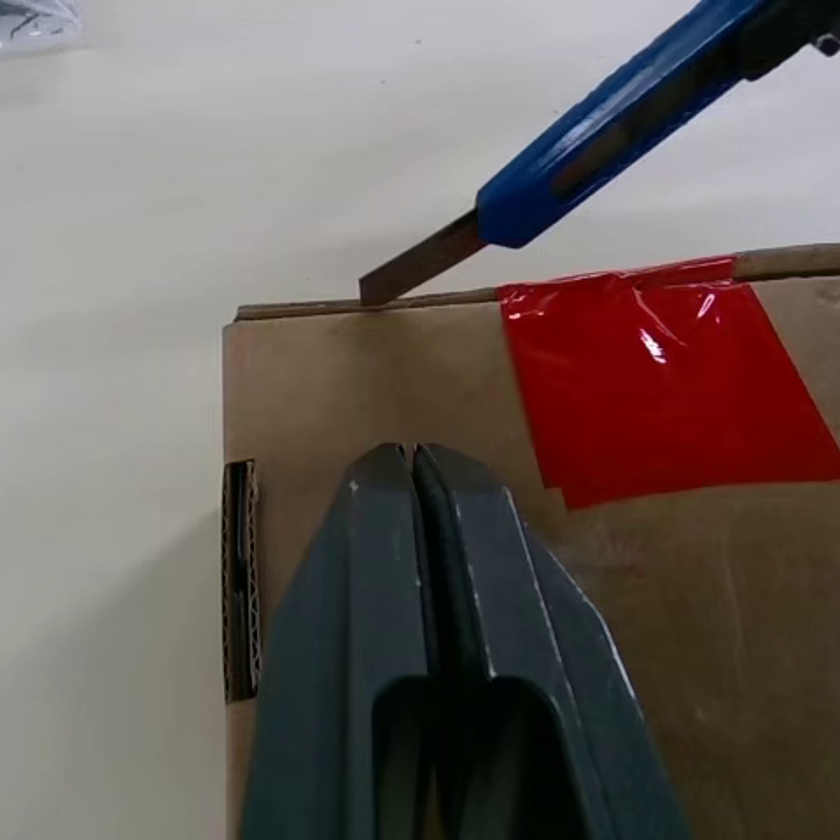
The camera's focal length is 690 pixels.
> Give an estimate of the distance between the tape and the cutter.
4.4cm
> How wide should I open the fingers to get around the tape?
4.6cm
